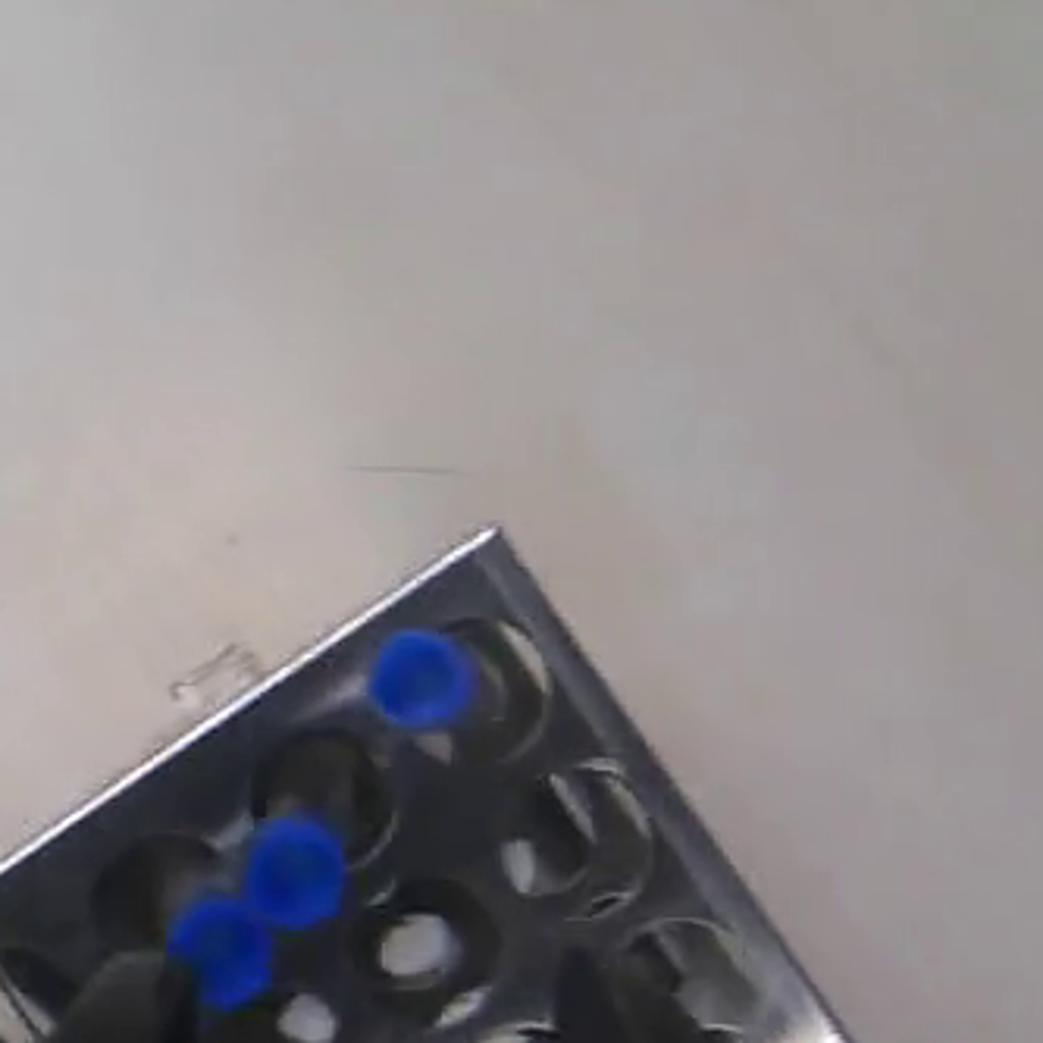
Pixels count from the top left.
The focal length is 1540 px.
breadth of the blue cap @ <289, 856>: 1.1 centimetres
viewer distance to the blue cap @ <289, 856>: 17.7 centimetres
